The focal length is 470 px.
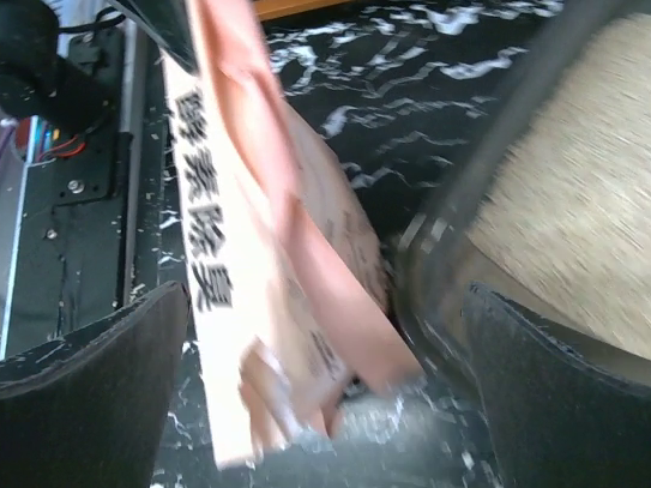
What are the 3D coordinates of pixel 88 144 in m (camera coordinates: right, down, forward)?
(-0.244, -0.102, 0.481)

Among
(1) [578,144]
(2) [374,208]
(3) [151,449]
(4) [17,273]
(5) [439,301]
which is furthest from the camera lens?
(4) [17,273]

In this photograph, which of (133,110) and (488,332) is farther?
(133,110)

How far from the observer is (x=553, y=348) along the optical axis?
91mm

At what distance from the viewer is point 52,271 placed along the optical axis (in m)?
0.462

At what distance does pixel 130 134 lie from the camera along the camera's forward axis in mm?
481

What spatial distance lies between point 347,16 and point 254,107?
0.344 metres

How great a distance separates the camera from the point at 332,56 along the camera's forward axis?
1.433 ft

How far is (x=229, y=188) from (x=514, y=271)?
0.247 meters

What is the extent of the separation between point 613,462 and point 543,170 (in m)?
0.308

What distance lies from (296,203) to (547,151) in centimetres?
28.0

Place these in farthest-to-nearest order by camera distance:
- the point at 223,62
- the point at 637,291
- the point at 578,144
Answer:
the point at 578,144 → the point at 637,291 → the point at 223,62

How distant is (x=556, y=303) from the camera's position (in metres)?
0.319

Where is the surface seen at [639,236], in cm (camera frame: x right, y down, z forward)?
(21.0, -0.5, 30.9)

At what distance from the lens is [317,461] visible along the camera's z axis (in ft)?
1.180

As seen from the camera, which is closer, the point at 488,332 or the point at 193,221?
the point at 488,332

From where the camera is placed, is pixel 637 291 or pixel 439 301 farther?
pixel 637 291

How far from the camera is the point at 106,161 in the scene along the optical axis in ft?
1.537

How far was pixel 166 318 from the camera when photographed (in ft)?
0.426

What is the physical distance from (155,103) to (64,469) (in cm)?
46.6

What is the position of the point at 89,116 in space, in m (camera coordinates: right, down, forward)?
(-0.235, -0.126, 0.465)

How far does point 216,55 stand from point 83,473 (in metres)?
0.131

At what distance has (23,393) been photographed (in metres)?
0.070
